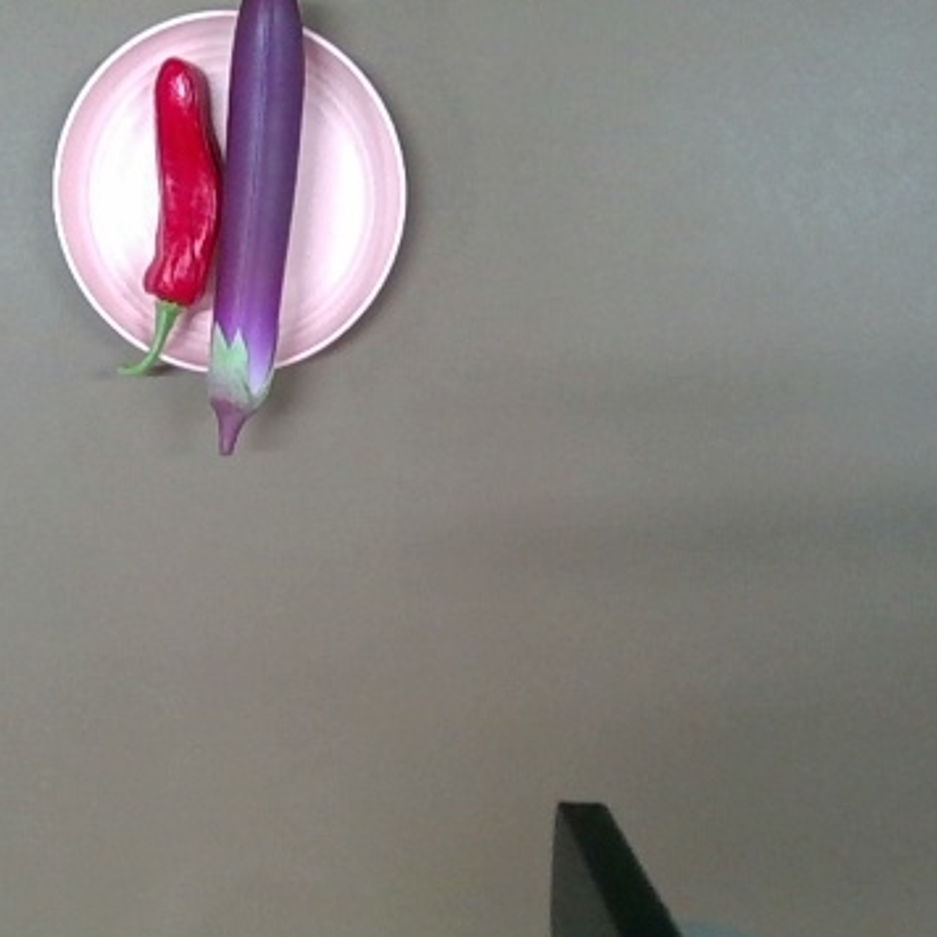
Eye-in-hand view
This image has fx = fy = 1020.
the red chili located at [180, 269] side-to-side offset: 7 cm to the left
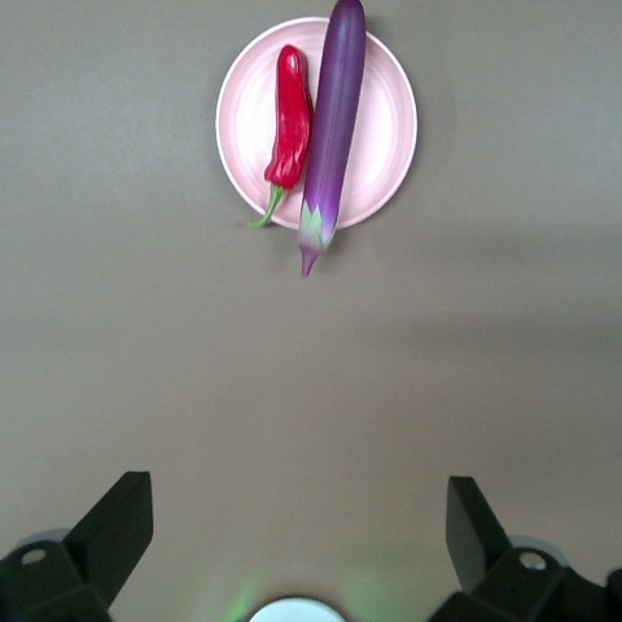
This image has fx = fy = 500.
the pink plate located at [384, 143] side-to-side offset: 6 cm to the right
